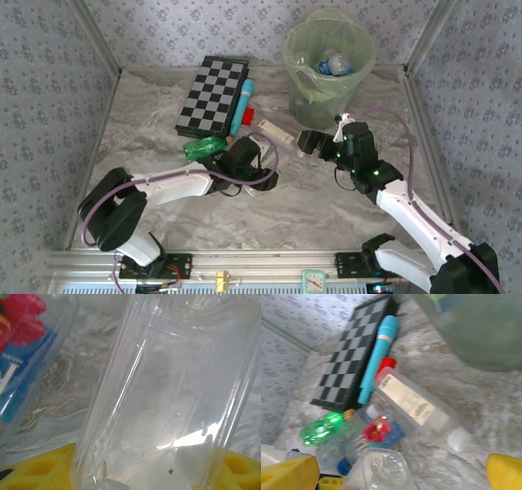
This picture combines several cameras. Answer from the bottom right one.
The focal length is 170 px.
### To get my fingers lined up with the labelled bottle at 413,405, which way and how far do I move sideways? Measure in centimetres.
right: 2 cm

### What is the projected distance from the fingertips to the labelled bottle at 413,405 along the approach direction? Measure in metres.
0.16 m

